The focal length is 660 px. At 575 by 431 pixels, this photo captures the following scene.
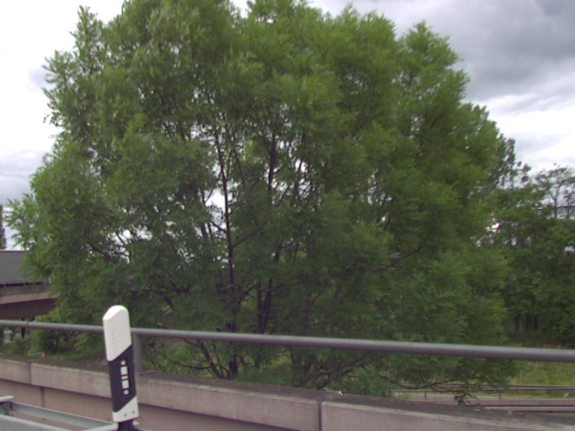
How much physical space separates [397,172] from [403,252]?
139 cm

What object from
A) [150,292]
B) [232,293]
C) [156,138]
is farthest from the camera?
[232,293]

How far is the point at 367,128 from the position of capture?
764 cm

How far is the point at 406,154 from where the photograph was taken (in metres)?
8.82

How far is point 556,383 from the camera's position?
4565 centimetres

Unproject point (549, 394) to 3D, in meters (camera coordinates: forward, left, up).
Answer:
(42.66, -15.80, -10.73)

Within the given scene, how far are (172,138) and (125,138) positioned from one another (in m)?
0.70

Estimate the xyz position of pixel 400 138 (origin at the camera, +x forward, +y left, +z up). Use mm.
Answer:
(7649, -1200, 800)

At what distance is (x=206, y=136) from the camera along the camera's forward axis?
7.19 meters

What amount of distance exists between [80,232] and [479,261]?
5454 mm

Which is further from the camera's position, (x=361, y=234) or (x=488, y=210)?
(x=488, y=210)

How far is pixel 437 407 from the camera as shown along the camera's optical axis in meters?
23.5

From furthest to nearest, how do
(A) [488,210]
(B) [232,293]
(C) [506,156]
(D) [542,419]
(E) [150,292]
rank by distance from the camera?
1. (D) [542,419]
2. (C) [506,156]
3. (A) [488,210]
4. (B) [232,293]
5. (E) [150,292]

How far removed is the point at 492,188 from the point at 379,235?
2.95 metres

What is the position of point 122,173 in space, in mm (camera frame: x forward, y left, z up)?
(7178, 1824, 467)

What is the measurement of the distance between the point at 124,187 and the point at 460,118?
16.8ft

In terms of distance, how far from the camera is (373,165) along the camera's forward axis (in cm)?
748

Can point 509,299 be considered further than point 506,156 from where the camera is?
No

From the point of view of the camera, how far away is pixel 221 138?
699 centimetres

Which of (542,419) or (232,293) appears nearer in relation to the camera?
(232,293)

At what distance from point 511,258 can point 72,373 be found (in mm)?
62445

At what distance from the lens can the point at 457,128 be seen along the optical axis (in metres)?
9.89

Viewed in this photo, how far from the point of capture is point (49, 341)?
7229 centimetres
